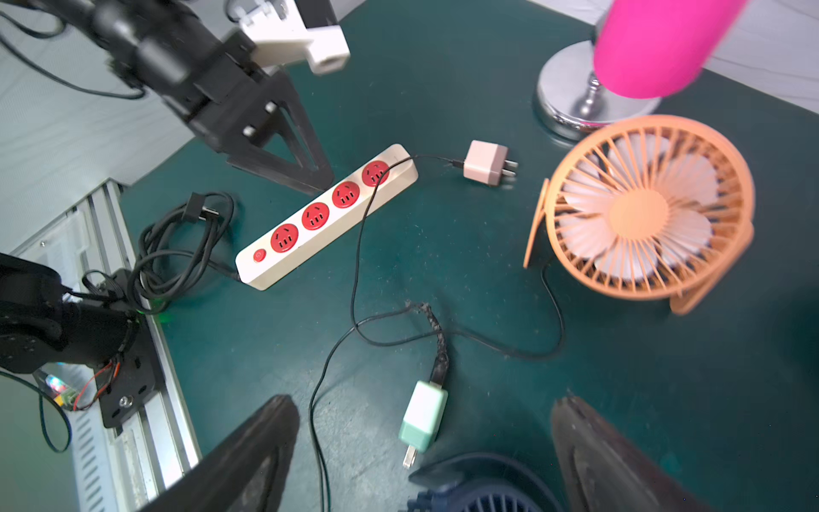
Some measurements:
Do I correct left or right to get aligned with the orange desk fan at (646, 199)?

right

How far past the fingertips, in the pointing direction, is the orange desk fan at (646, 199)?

6.2 inches

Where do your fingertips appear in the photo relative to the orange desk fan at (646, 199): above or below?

below

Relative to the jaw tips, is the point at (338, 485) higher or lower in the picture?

lower

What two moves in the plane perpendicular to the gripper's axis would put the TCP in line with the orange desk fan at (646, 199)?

7.0 inches to the right, then 0.8 inches up

